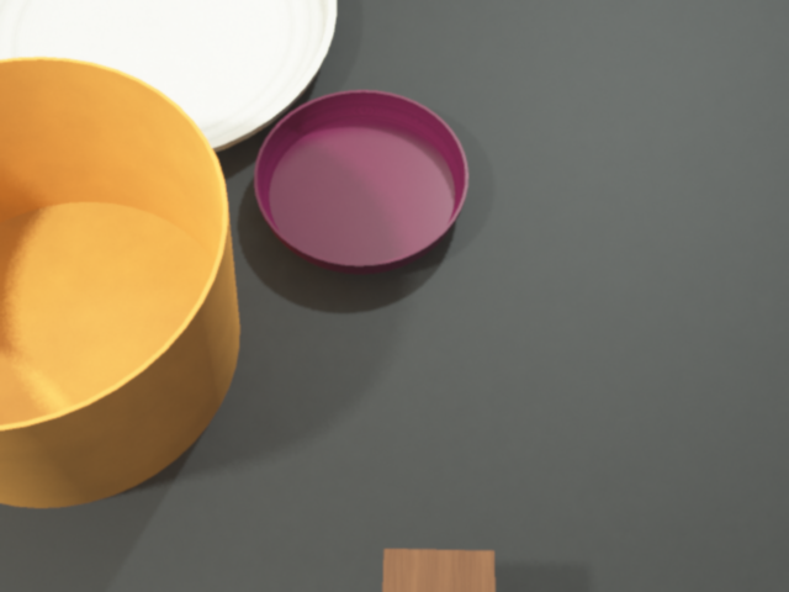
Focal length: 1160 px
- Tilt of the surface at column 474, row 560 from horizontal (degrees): 0
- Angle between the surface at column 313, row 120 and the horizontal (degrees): 68
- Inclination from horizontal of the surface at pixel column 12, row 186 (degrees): 86
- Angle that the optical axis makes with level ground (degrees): 61
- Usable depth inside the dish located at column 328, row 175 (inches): 0.8
